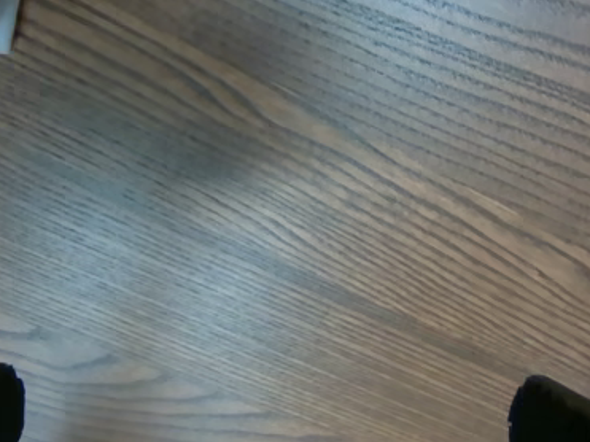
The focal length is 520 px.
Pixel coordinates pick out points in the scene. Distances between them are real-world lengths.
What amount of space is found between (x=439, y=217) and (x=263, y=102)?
9.8 centimetres

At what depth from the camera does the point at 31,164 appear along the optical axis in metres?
0.215

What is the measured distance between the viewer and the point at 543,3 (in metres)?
0.203

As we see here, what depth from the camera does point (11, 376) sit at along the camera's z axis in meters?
0.092

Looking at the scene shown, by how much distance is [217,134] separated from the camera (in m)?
0.216

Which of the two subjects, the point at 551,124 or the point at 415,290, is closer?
the point at 551,124

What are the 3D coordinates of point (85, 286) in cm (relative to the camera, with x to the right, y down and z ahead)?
(-10.2, 3.2, 24.5)

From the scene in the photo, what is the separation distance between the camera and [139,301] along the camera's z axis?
251 mm

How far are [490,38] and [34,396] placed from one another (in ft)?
0.936

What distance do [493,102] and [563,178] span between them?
2.08 inches

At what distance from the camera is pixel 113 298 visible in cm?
24.9

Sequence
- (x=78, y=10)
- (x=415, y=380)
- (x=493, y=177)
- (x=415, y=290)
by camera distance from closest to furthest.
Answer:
(x=78, y=10) → (x=493, y=177) → (x=415, y=290) → (x=415, y=380)

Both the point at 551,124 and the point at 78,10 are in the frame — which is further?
the point at 551,124

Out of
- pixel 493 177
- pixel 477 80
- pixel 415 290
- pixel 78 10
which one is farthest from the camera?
pixel 415 290

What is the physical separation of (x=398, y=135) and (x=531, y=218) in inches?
3.13

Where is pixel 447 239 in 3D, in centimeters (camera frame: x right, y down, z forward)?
(7.2, 0.9, 24.9)

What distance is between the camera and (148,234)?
23.5cm

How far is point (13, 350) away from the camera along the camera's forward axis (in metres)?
0.259

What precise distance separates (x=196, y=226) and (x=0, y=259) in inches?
3.70

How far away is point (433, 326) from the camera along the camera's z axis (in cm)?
27.3

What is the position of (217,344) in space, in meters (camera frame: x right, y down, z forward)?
(-0.041, 0.064, 0.267)

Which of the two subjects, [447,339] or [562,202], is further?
[447,339]

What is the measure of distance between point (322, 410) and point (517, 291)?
0.408 feet
